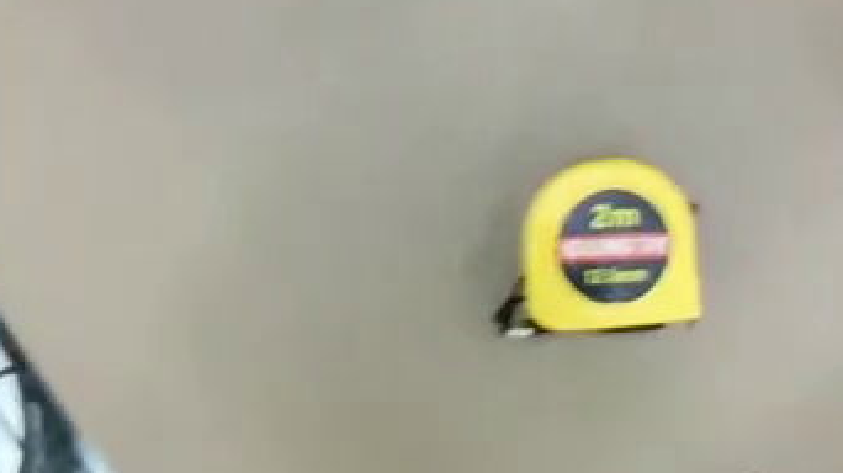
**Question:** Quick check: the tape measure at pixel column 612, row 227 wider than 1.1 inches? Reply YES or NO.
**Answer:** YES.

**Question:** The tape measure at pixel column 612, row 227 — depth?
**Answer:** 11.7 inches.

